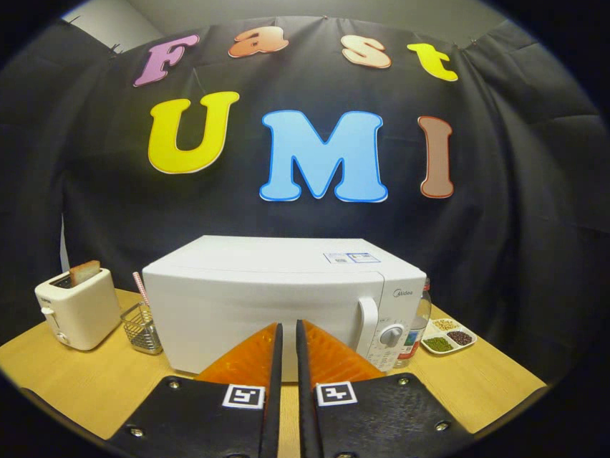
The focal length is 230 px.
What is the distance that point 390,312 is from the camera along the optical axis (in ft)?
0.967

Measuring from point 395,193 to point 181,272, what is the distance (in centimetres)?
56.9

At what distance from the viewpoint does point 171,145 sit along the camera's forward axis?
580mm

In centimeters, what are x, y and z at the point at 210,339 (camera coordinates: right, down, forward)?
(-12.9, 17.8, 27.5)

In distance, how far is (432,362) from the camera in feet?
1.160

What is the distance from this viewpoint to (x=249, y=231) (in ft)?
2.058

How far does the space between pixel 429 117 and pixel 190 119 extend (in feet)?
2.454

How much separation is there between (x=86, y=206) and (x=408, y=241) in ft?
3.643

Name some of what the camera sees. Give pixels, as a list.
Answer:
- wooden table (100, 387)

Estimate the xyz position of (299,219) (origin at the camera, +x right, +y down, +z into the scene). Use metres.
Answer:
(-0.014, -0.028, 0.621)

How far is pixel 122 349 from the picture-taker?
0.324 metres

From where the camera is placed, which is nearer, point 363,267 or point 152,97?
point 363,267

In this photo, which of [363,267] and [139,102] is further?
[139,102]

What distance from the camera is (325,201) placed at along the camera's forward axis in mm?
614

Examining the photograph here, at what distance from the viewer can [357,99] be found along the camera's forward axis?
1.937ft

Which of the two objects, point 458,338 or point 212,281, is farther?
point 458,338

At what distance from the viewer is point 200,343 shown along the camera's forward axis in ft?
0.904

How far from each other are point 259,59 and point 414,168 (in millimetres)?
646
